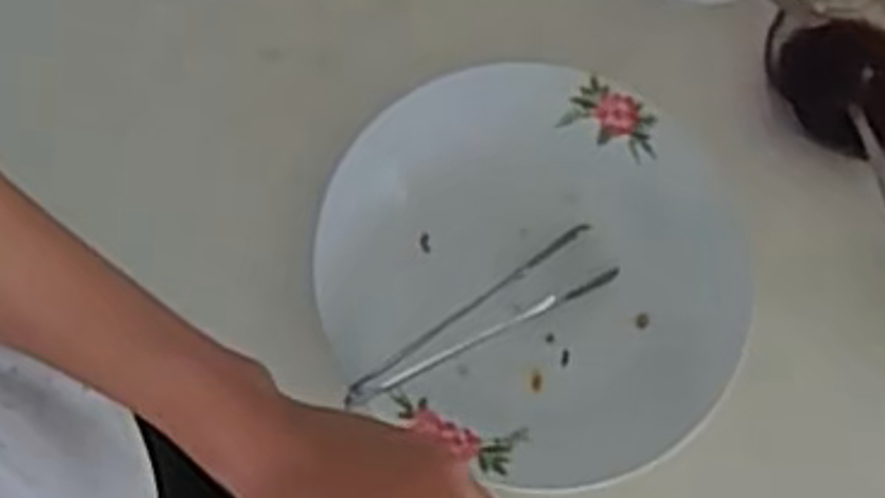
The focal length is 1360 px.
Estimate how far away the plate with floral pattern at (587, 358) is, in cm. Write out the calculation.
Edges: (312, 275), (751, 275)
Actual span ≈ 20.9 cm
Apparent span = 751 - 312 = 439 px
Distance from the camera = focal length * actual span / apparent span = 1360 * 20.9 / 439 = 64.7 cm
